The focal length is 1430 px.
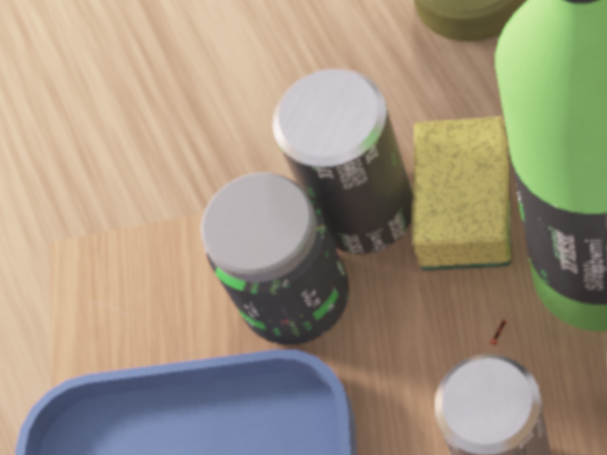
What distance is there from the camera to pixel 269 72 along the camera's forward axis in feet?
3.25

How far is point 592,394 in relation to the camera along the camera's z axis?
0.83 metres

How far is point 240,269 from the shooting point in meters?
0.80

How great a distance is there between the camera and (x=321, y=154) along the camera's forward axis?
80.7 cm

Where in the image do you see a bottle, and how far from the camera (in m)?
(592, 134), 0.649 m

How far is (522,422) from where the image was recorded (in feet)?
2.29

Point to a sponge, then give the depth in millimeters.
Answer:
(461, 194), 870 millimeters

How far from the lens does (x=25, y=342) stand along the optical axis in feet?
3.06

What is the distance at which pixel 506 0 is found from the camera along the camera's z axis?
0.94 metres
